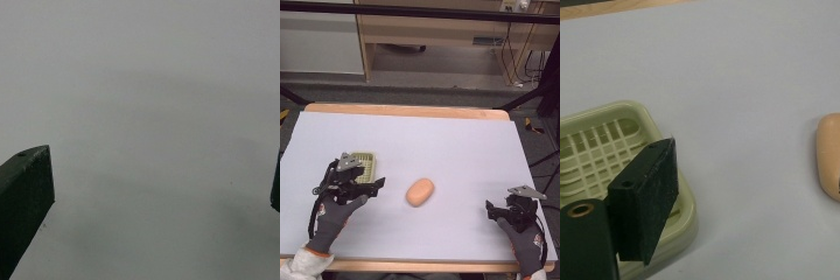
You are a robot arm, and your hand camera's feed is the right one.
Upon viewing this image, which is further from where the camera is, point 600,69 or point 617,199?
point 600,69

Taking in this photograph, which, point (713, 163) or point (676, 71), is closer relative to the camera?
point (713, 163)

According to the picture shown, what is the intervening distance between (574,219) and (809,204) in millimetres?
177

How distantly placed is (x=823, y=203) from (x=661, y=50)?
241 mm

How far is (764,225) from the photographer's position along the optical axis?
0.606 ft

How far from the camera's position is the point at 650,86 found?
270 mm

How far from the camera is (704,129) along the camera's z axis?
0.238 metres

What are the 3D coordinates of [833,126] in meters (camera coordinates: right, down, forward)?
(0.121, -0.012, 0.216)

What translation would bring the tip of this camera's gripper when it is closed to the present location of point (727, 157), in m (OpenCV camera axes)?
(0.000, 0.008, 0.108)

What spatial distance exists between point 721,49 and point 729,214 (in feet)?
0.684

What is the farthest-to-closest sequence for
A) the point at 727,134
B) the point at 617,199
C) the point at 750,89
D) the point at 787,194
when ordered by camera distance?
the point at 750,89 → the point at 727,134 → the point at 787,194 → the point at 617,199

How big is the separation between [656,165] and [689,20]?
12.50 inches

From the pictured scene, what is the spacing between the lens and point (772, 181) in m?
0.207

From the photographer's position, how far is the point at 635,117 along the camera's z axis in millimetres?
214

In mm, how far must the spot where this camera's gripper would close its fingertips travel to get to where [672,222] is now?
84

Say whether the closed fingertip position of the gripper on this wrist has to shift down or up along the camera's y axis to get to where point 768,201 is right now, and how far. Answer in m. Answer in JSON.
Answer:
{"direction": "down", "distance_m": 0.041}

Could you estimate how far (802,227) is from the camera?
183mm

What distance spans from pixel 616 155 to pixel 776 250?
137 mm

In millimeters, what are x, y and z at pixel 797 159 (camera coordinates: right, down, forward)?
(88, 17, 220)

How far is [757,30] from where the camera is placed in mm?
342

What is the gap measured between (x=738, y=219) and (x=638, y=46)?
233mm

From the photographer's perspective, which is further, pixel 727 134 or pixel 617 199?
pixel 727 134

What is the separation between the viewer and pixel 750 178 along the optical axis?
8.19 inches

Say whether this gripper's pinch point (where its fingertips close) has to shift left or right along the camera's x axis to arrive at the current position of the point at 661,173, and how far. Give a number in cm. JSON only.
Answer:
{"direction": "left", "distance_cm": 3.7}

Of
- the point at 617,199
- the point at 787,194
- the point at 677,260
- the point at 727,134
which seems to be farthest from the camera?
the point at 727,134

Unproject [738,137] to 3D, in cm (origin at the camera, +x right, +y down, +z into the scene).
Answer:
(3.6, -0.3, 23.4)

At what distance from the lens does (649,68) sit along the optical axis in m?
0.288
